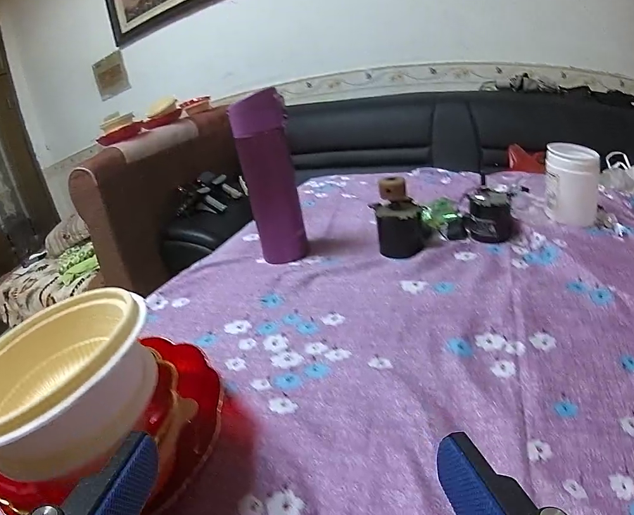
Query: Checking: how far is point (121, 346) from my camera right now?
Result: About 16.9 centimeters.
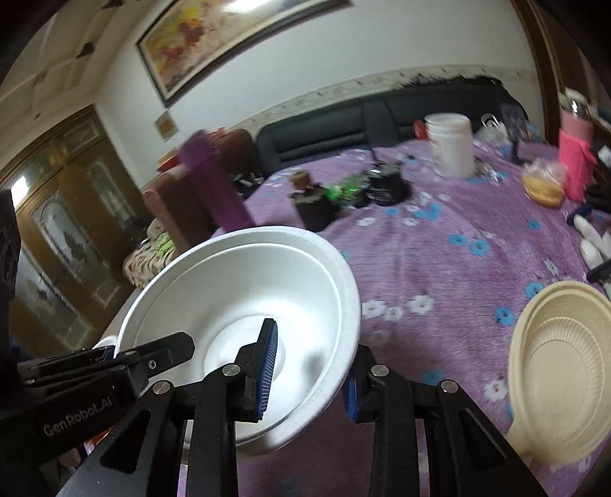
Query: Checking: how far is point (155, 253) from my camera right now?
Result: About 182.2 centimeters.
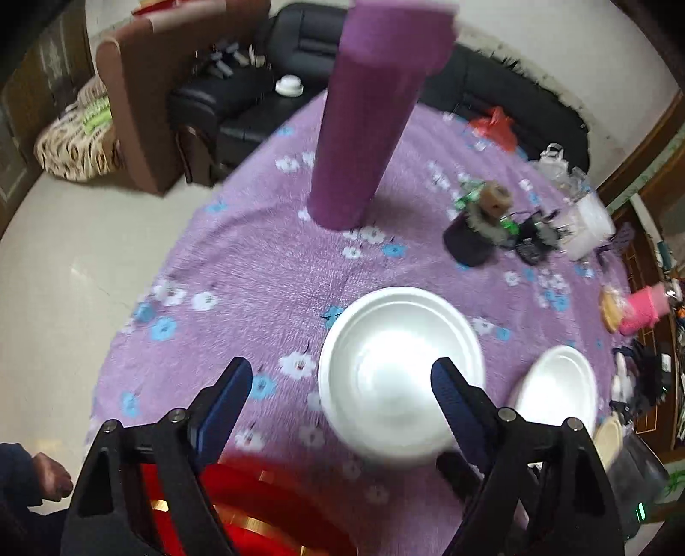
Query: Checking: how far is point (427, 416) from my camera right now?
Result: About 18.2 centimeters.
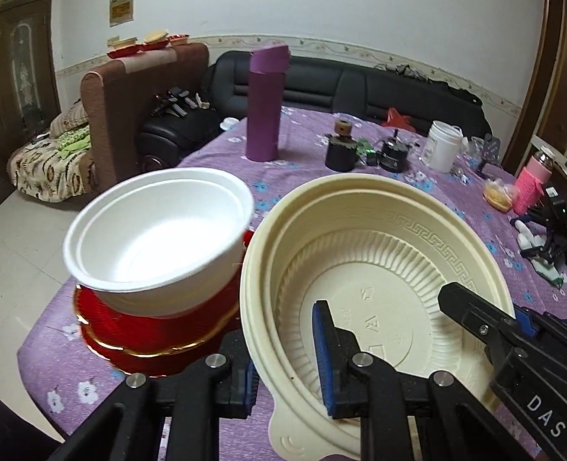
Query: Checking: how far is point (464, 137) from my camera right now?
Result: About 124.7 centimeters.
